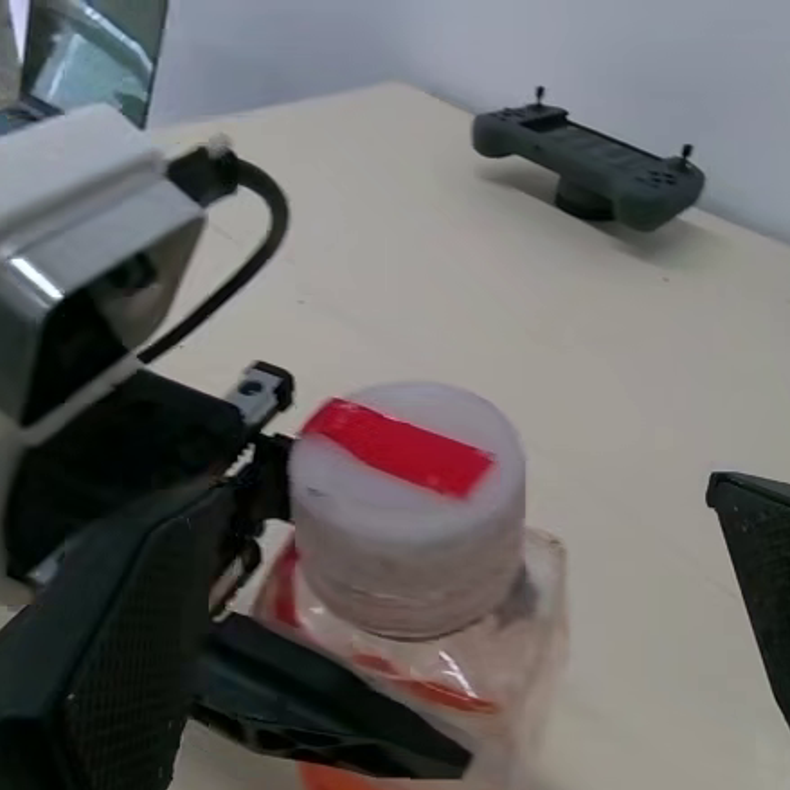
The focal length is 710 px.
Q: i want the white cap at [407, 513] where the bottle at [412, 574] is. how far left/right, up/down and forward/back in camera terms? Measure in millimetres.
A: 1 mm to the right / 10 mm down / 2 mm forward
Q: Would the white cap at [407, 513] turn out too wide for fingers spreading to 20 mm? Write 1 for yes and 0 for no.
A: 1
